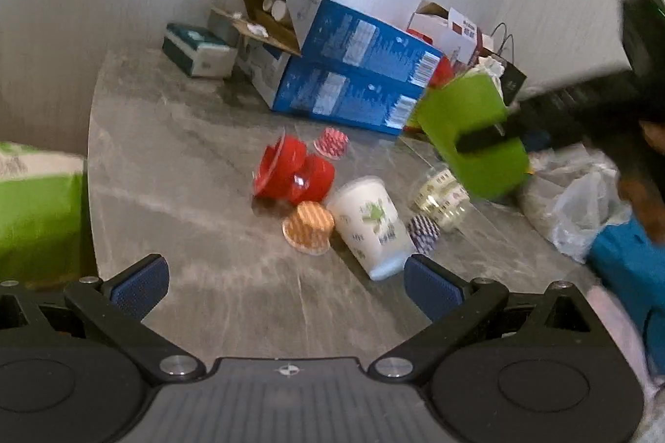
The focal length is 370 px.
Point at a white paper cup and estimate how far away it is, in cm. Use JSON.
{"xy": [368, 223], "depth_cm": 32.2}
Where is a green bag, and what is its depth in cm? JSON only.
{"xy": [7, 207], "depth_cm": 31.2}
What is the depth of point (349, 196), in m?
0.338
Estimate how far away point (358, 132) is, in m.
0.663
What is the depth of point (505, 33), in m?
1.002
